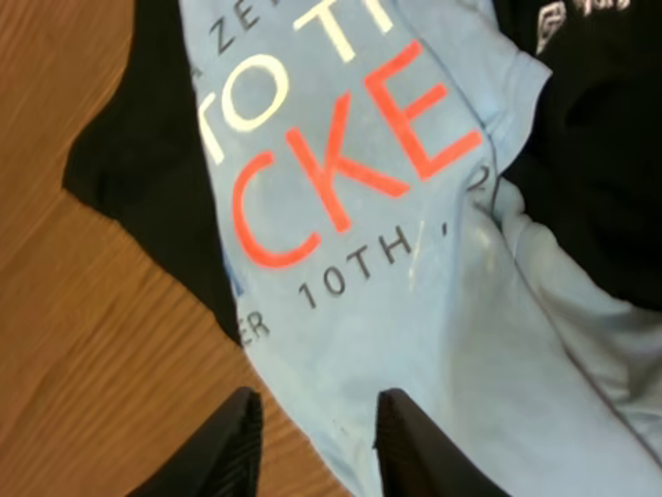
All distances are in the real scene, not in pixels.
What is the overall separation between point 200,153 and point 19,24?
0.212 meters

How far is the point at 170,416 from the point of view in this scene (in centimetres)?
32.8

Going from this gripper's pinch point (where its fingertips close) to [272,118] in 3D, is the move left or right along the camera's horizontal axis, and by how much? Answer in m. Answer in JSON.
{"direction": "left", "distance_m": 0.028}

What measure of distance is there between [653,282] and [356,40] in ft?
0.578

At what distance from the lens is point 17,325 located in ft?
1.240

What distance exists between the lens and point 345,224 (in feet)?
0.746

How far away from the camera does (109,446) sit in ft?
1.165

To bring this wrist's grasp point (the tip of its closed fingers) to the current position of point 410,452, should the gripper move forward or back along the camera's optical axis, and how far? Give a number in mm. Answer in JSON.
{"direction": "back", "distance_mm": 24}

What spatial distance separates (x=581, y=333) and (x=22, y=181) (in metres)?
0.402

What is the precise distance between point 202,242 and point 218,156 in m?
0.054

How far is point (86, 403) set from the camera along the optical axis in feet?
1.177

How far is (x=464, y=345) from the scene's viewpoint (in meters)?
0.212

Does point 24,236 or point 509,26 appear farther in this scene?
point 24,236

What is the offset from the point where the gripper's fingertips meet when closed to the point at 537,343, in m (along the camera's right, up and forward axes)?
(0.093, -0.007, 0.103)

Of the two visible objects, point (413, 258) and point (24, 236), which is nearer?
point (413, 258)

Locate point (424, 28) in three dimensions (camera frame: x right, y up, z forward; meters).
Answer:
(0.044, 0.104, 0.211)

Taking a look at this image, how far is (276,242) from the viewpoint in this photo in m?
0.242

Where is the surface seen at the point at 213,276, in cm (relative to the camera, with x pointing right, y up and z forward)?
(-7.2, -1.7, 27.3)

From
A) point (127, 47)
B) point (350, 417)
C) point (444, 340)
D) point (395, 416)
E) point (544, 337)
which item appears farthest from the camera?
point (127, 47)

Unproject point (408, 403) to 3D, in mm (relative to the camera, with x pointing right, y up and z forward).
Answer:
(14, -29, 83)

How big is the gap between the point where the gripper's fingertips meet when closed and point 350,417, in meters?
0.160

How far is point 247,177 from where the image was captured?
0.801ft

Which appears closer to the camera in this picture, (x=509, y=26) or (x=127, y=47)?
(x=509, y=26)

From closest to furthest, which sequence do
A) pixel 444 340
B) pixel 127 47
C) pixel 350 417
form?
pixel 444 340 → pixel 350 417 → pixel 127 47

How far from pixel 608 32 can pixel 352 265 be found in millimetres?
154

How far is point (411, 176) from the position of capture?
0.217 m

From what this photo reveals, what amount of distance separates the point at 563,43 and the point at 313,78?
0.115 metres
